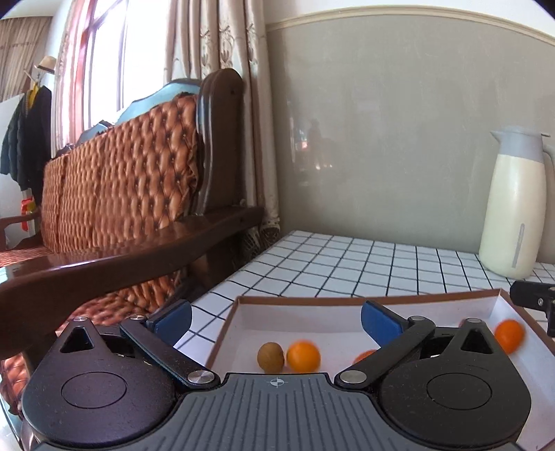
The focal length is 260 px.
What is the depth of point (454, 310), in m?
0.24
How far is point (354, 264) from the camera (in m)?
0.44
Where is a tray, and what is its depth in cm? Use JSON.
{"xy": [221, 333], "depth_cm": 22.2}
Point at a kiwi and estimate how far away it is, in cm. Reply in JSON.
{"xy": [270, 356], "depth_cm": 21.4}
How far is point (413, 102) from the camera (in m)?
0.45
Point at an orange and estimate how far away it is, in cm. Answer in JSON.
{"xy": [303, 355], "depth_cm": 19.3}
